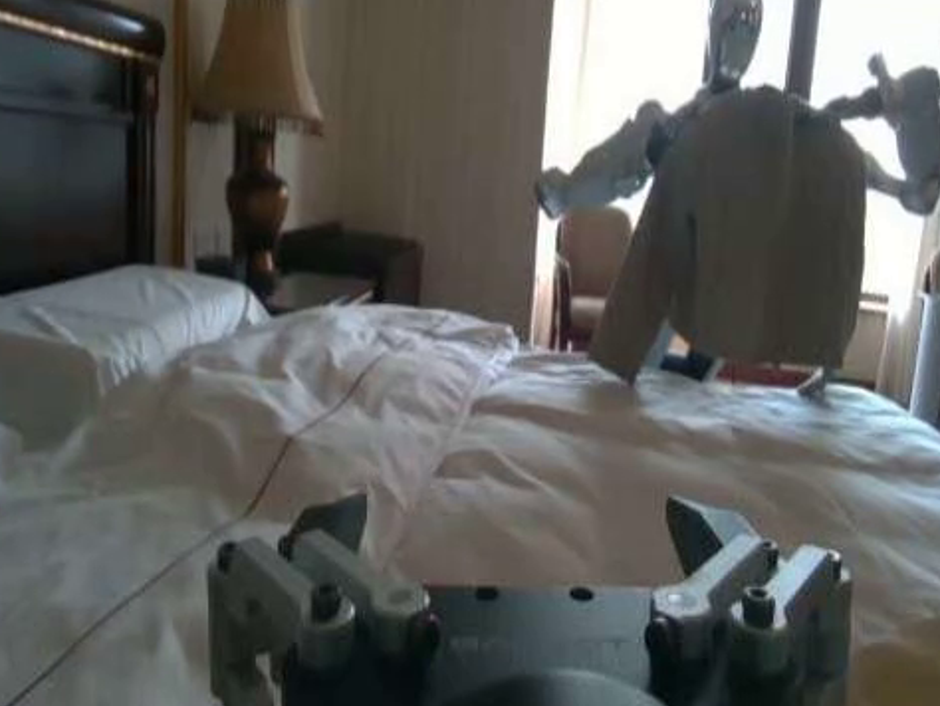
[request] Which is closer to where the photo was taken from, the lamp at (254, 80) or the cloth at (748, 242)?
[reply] The cloth.
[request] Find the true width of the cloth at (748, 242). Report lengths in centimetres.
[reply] 50.9 centimetres.
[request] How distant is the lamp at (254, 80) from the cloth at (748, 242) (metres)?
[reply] 1.535 metres.
